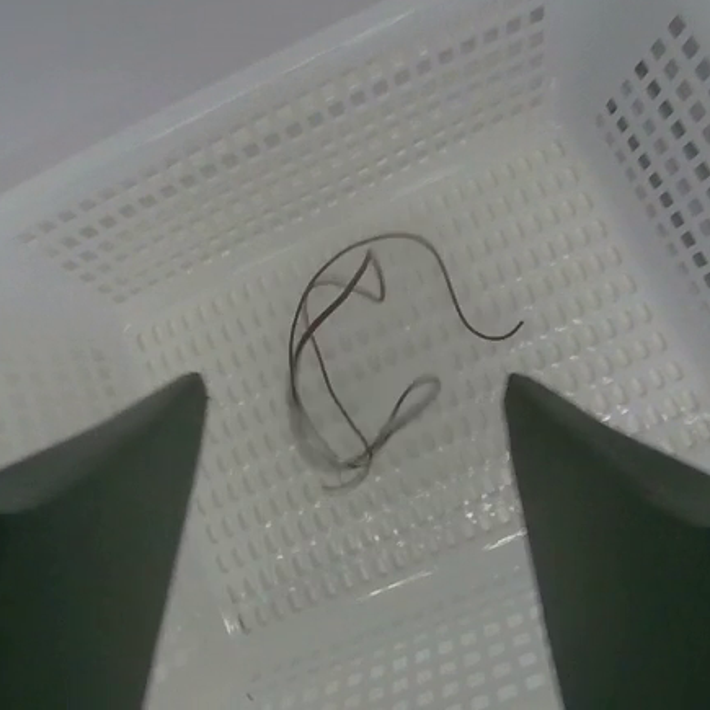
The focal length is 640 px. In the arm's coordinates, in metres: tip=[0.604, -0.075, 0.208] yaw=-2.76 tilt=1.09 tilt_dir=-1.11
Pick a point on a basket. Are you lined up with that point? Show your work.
Basket: at (573, 110)
Where the gripper would land if lowered straight down: (412, 433)
Error right in the picture: about 0.090 m
Error up in the picture: about 0.165 m
Picture right, in the arm's axes = (cos(yaw), sin(yaw)) = (cos(-2.76), sin(-2.76)) = (-0.928, -0.372)
Picture up, in the arm's axes = (-sin(yaw), cos(yaw)) = (0.372, -0.928)
Move = error right * picture right + error up * picture up = 0.090 * (-0.928, -0.372) + 0.165 * (0.372, -0.928) = (-0.022, -0.187) m
New position = tip + move = (0.604, -0.075) + (-0.022, -0.187) = (0.582, -0.262) m
Length of the move = sqrt((-0.022)^2 + (-0.187)^2) = 0.188 m
Lined up (within 0.02 m)? 0.188 >= 0.02, so no
